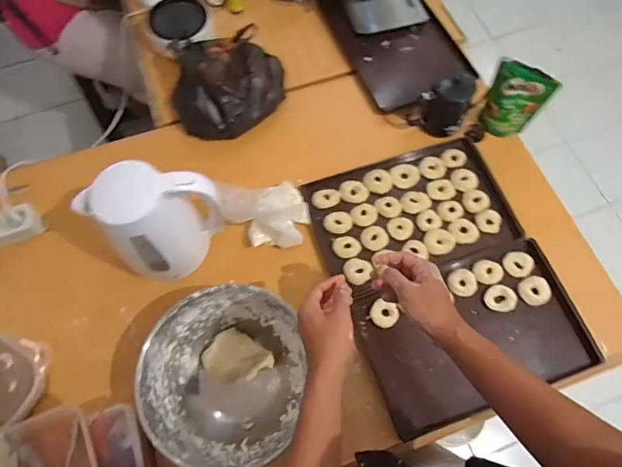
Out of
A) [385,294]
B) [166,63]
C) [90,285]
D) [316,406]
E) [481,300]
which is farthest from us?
[166,63]

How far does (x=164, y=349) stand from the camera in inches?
27.12

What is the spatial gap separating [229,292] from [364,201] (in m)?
0.319

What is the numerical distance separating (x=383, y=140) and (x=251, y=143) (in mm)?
283

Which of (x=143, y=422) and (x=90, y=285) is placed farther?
(x=90, y=285)

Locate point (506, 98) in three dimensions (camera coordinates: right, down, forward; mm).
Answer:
(376, -260, 833)

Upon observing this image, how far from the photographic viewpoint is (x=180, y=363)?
712mm

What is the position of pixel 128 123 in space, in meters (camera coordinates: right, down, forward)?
(-0.649, -0.390, 1.544)

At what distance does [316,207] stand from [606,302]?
554 millimetres

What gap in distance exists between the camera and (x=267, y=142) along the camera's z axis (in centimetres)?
94.5

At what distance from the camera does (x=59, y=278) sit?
2.737ft

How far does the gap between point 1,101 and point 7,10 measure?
2.489ft

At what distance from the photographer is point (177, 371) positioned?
0.703 m

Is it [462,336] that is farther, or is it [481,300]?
[481,300]

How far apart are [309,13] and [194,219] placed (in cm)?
59.0

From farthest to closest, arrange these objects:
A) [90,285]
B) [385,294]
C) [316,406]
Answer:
[90,285], [385,294], [316,406]

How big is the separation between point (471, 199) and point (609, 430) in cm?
49.4

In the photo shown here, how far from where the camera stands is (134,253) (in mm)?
666

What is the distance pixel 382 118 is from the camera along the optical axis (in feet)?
3.015

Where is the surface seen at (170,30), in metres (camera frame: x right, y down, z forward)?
(-0.303, -0.436, 0.934)

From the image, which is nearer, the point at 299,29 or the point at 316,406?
the point at 316,406

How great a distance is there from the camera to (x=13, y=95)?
179.1cm

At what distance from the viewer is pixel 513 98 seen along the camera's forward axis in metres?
0.830
